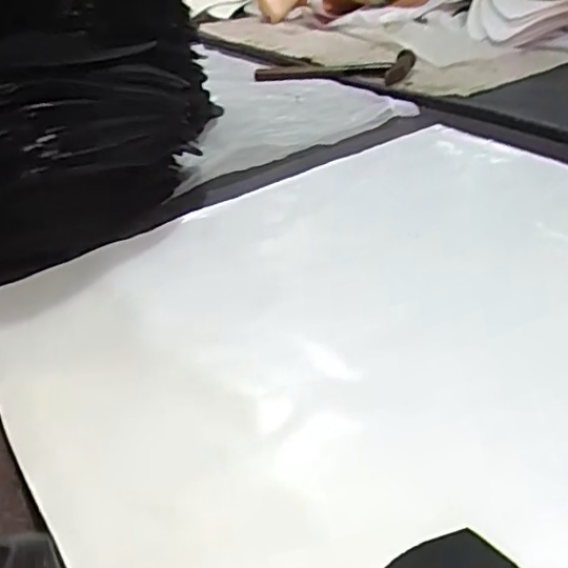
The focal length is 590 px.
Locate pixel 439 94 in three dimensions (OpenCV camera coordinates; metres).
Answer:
(0.183, -0.224, 0.698)

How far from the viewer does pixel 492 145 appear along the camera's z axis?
0.562 m

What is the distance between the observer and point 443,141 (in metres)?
0.572

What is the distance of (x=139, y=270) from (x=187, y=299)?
48mm

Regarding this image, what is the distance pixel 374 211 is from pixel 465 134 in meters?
0.171

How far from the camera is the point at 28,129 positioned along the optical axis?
16.74 inches

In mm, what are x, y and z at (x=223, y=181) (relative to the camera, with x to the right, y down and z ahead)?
(-54, -92, 533)

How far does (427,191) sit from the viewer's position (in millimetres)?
503

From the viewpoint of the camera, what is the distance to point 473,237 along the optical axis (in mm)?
483

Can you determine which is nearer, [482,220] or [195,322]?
[195,322]

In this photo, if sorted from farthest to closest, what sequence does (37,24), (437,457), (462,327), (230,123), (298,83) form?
(298,83)
(230,123)
(37,24)
(462,327)
(437,457)

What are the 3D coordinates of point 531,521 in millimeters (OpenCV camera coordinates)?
(165, 158, 395)

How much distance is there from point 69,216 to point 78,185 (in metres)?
0.024

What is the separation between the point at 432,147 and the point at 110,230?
0.306 metres

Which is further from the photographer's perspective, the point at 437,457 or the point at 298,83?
the point at 298,83

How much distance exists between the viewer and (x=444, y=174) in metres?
0.519

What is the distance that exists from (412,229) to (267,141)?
7.03 inches

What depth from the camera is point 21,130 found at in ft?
1.389

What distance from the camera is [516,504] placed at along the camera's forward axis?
0.396 meters

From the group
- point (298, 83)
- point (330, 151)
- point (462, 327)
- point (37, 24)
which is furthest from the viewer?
point (298, 83)

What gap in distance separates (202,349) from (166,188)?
0.636ft

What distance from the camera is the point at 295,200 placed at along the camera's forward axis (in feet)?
1.662
